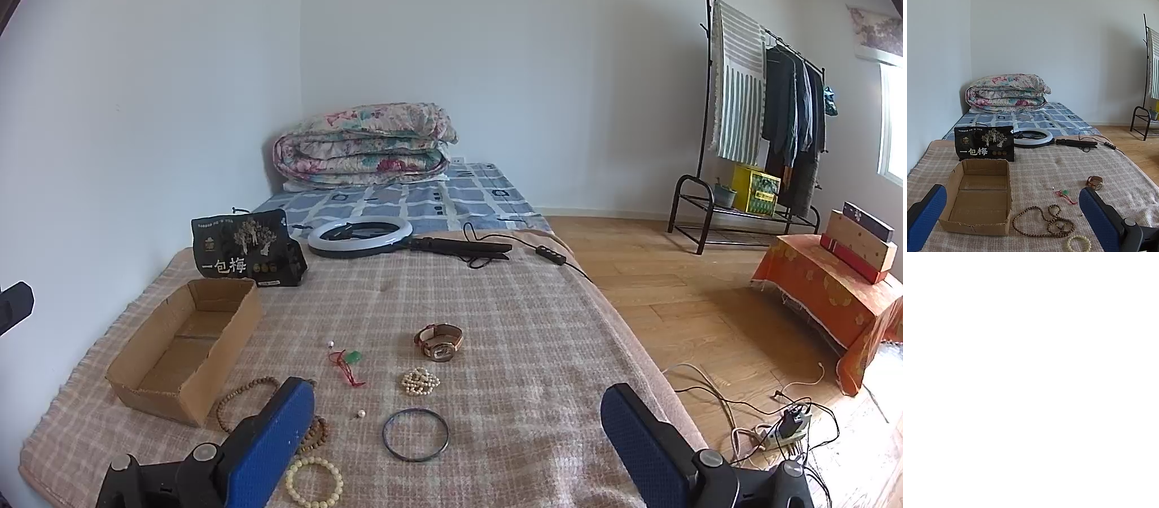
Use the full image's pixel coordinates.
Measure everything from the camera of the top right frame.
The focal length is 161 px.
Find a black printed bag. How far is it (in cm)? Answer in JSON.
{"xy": [985, 147], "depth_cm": 62.9}
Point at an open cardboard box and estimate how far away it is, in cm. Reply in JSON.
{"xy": [979, 198], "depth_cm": 45.0}
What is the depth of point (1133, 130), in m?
1.834
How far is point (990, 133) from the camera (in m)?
0.613
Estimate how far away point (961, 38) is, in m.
1.229
